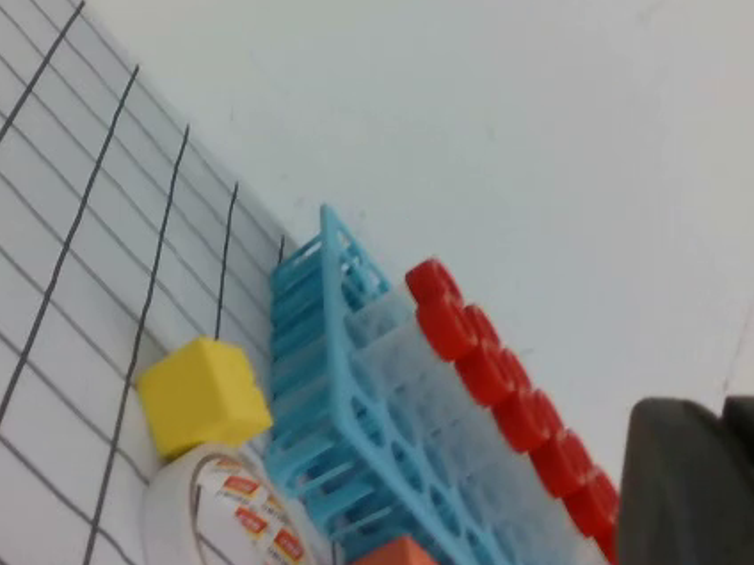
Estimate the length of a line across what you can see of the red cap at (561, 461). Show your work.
Real span ≈ 2.5 cm
Endpoints: (550, 443), (577, 489)
Apparent span = √((577 − 550)² + (489 − 443)²) = 53 px
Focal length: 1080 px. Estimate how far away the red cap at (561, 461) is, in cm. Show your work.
Distance = focal length × real span ÷ apparent span = 1080 × 2.5 ÷ 53 = 50.9 cm
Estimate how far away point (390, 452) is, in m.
0.498
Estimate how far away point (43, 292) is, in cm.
41.1
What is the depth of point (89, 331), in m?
0.425
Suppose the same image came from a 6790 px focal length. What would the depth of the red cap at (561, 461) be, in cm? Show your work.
Distance = focal length × real span ÷ apparent span = 6790 × 2.5 ÷ 53 = 320.3 cm
